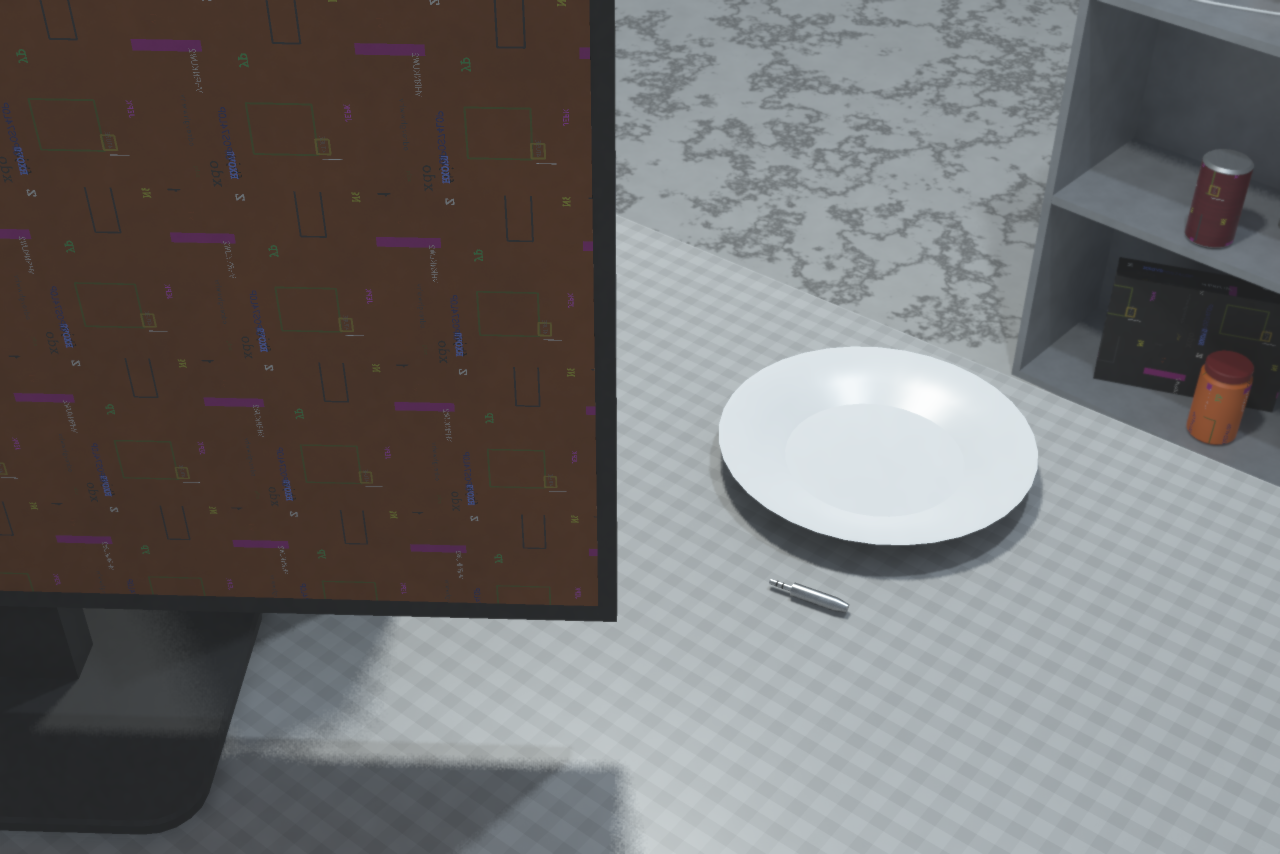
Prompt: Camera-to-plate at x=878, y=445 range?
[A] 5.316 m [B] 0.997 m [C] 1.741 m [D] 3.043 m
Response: B

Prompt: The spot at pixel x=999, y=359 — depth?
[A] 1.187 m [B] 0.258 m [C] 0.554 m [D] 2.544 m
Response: D

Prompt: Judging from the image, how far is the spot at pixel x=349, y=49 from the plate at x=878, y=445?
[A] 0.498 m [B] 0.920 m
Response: A

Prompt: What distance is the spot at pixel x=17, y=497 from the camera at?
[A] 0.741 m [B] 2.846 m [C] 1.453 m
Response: A

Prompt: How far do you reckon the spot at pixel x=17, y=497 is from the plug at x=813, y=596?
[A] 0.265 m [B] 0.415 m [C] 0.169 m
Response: B

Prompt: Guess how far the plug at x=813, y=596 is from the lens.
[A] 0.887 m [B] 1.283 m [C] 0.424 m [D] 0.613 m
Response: A

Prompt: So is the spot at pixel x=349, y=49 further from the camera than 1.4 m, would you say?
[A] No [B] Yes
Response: A

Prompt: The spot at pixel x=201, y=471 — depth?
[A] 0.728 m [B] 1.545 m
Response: A

